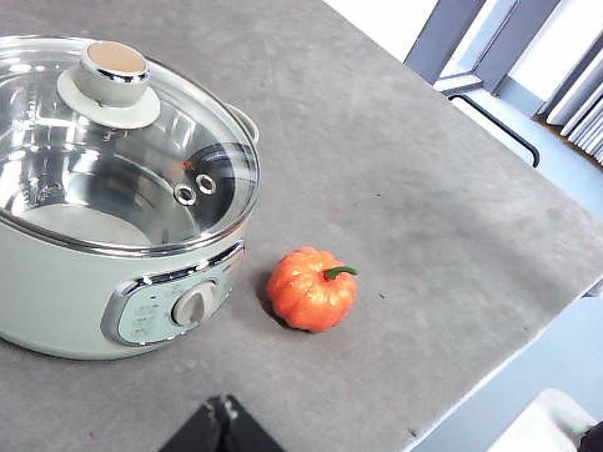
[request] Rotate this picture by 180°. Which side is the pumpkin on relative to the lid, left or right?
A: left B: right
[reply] A
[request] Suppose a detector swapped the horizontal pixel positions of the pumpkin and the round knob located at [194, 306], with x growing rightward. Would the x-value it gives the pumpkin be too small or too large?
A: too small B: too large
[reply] A
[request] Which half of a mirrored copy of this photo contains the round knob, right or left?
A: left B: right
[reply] B
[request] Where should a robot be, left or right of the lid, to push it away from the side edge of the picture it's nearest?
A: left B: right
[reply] A
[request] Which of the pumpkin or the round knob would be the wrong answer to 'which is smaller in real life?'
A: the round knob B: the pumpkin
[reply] B
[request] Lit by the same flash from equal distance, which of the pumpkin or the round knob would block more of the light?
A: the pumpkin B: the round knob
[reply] A
